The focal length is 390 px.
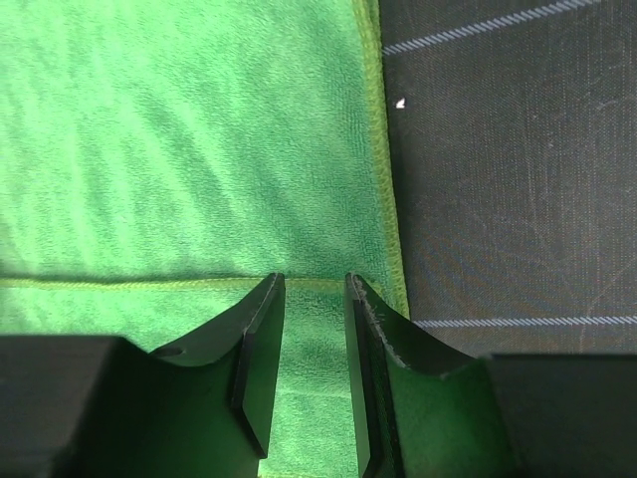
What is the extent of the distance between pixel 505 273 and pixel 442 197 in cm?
3.8

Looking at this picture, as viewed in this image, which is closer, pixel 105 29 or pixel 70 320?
pixel 105 29

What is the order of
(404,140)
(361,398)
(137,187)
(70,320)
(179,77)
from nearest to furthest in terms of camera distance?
(361,398) → (404,140) → (179,77) → (137,187) → (70,320)

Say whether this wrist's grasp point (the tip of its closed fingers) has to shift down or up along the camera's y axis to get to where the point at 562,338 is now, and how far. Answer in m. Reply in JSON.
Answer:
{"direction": "down", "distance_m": 0.020}

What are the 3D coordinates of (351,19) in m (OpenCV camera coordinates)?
(0.012, -0.081, 0.142)

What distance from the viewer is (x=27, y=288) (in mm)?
237

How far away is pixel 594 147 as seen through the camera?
0.129m

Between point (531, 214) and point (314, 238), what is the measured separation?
8.5cm

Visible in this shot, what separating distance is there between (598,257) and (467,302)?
0.048m

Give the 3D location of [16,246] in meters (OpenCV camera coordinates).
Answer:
(-0.184, 0.005, 0.233)

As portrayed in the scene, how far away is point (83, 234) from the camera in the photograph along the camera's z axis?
213 millimetres

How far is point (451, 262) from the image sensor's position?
15.4 cm

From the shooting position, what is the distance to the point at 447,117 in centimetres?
14.2

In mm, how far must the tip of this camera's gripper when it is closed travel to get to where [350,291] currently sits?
21

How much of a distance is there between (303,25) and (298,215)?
0.075 meters

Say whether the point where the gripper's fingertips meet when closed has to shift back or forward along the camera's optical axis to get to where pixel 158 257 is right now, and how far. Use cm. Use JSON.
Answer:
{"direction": "forward", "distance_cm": 5.1}

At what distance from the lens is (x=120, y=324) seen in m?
0.214

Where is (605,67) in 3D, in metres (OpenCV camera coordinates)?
(0.091, -0.055, 0.123)

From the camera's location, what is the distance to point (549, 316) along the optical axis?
147mm

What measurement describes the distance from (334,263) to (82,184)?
0.470 ft

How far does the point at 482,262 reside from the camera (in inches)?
5.91

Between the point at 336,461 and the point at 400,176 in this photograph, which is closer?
the point at 400,176

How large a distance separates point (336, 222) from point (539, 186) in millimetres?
76

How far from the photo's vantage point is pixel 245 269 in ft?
0.604

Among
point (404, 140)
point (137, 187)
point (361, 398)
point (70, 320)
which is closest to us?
point (361, 398)

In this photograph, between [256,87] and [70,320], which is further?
[70,320]

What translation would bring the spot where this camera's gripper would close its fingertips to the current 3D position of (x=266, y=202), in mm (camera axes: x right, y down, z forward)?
(-21, -34, 23)
